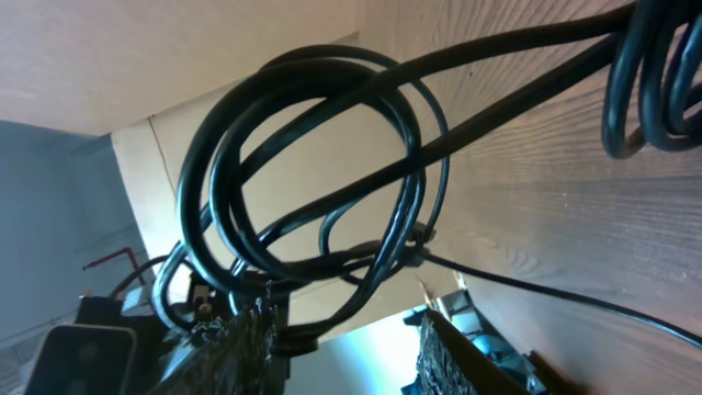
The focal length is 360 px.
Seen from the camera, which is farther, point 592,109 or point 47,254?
point 47,254

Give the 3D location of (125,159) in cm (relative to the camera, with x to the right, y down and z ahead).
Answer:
(-66.7, -10.8, 106.0)

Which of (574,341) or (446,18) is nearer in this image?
(446,18)

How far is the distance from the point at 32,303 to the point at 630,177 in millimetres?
3179

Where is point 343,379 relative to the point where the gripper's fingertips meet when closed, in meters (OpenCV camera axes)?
(-0.041, 1.710, 3.279)

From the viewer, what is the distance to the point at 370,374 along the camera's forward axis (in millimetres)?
3341

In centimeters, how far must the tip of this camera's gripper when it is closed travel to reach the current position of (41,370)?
17.8

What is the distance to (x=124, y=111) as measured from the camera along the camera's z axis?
925mm

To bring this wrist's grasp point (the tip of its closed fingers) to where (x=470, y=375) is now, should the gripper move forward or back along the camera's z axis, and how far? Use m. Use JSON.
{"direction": "back", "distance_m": 0.034}

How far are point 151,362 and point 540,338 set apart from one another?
510mm

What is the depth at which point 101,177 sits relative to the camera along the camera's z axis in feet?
10.65

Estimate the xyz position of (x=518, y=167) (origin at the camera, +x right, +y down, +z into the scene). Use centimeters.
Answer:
(16.7, -2.8, 34.9)

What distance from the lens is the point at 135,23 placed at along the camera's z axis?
24.01 inches

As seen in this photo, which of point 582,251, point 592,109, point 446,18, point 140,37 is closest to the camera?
point 592,109

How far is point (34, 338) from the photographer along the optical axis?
6.402ft

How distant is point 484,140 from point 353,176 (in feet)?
2.03

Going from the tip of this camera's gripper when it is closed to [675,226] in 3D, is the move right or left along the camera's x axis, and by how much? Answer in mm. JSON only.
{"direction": "right", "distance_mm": 180}

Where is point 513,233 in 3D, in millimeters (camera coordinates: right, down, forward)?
(203, 46, 435)

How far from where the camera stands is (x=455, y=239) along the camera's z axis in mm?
806

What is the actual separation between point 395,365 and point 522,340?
9.894 ft

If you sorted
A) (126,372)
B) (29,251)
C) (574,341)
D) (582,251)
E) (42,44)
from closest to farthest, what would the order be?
(126,372) < (582,251) < (574,341) < (42,44) < (29,251)

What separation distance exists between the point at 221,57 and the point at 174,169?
0.38 meters

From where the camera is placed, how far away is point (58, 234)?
281.0 cm

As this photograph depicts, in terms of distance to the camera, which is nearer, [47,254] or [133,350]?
[133,350]

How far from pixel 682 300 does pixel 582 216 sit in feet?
0.26

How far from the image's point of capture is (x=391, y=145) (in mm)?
1007

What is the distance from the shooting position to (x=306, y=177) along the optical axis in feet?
3.34
